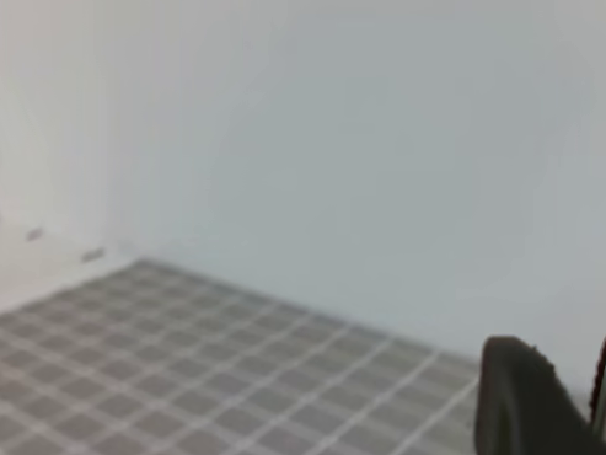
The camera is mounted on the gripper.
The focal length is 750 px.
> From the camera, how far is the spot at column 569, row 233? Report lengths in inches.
23.1 inches.
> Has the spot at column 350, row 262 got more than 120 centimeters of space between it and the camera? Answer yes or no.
No.
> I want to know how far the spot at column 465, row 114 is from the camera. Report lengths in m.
0.614 meters.
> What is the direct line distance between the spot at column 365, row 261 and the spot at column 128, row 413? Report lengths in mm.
263 millimeters.
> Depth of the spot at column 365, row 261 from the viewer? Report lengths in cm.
71.6 centimeters.
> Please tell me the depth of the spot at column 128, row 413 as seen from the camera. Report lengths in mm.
586 millimeters.
